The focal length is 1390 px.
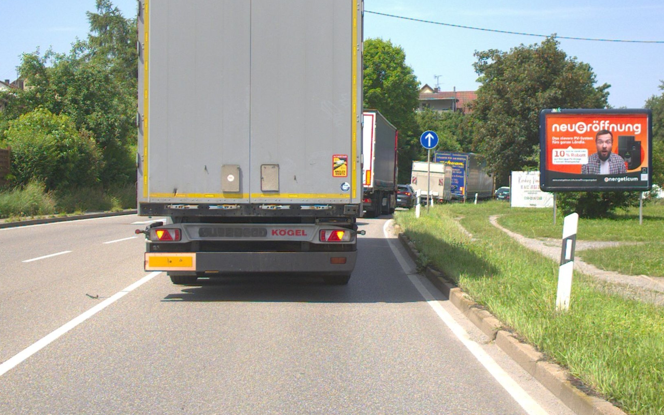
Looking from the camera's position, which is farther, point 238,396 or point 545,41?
point 545,41

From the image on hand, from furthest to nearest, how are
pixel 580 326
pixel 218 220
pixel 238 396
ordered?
pixel 218 220, pixel 580 326, pixel 238 396

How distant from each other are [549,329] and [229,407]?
11.7 feet

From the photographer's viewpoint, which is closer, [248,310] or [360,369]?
[360,369]

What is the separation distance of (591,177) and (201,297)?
34171 millimetres

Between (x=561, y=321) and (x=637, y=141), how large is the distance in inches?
1465

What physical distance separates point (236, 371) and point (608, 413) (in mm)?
3235

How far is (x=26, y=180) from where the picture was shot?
1720 inches

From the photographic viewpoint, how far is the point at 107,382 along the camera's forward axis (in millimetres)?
10006

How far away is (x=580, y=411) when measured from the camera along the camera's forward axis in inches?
345

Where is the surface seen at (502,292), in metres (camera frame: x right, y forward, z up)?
(1.85, 15.09, -0.92)

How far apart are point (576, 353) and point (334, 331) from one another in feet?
11.8

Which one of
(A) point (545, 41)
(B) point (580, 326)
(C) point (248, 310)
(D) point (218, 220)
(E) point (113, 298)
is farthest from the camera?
(A) point (545, 41)

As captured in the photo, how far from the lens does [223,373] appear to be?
1031 cm

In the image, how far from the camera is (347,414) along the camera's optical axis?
28.6ft

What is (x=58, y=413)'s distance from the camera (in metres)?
8.52

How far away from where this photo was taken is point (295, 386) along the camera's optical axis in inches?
386

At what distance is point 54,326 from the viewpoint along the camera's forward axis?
13283 millimetres

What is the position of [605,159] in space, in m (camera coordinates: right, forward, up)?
(9.48, 48.29, 1.66)

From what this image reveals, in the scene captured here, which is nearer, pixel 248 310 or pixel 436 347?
pixel 436 347

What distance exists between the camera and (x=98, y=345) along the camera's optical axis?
11.9m

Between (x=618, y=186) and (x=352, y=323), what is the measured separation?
35.9 m

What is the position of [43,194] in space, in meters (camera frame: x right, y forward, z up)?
(-8.71, 41.77, 0.40)
